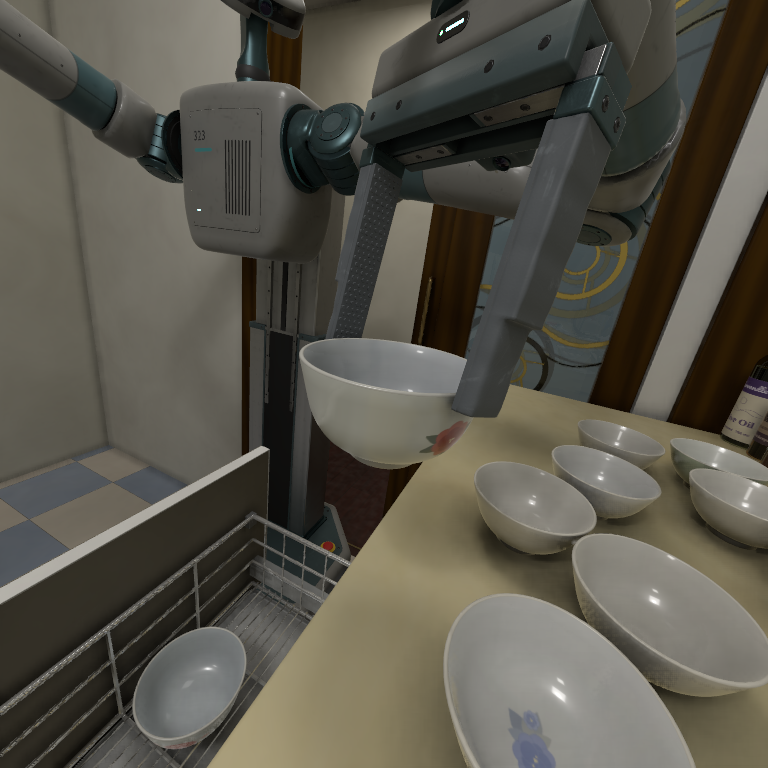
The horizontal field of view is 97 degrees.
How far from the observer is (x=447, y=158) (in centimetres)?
20.3

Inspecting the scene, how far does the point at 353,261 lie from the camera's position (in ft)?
0.741

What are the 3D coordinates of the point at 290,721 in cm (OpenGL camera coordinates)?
(-5.1, -18.5, -18.6)

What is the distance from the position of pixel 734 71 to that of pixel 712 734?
3.306ft

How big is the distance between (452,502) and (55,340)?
2.010 meters

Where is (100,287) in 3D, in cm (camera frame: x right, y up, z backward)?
(-132.2, 45.0, -158.1)

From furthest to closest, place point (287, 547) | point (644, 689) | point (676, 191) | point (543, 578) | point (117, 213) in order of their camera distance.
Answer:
1. point (117, 213)
2. point (287, 547)
3. point (676, 191)
4. point (543, 578)
5. point (644, 689)

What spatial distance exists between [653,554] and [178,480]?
1915 millimetres

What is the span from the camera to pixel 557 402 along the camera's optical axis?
80.3 cm

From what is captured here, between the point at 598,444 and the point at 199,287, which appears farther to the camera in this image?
the point at 199,287

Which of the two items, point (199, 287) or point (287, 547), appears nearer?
point (287, 547)

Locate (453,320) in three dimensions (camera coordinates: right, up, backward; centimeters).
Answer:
(19.5, 17.8, -95.3)

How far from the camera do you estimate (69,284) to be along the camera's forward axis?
1.560m

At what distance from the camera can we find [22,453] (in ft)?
5.115

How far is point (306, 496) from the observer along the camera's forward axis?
1.052 m

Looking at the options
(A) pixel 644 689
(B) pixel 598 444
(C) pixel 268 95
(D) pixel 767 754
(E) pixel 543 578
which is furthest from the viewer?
(C) pixel 268 95

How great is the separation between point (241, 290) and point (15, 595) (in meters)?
1.106

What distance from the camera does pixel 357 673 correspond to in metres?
0.212

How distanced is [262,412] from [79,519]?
3.441 ft

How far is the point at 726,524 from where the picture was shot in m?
0.369

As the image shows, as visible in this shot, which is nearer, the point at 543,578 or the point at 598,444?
the point at 543,578

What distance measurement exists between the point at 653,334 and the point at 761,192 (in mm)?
301

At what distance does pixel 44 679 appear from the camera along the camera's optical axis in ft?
1.004
